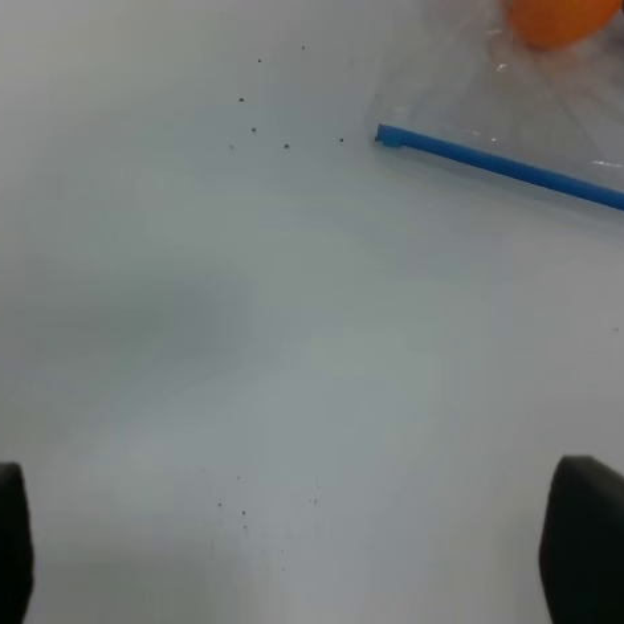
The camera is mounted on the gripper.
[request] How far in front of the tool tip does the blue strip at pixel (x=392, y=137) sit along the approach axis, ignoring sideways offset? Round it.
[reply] Something like 38 cm.
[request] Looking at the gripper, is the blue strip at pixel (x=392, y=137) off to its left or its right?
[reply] It's right for the blue strip at pixel (x=392, y=137).
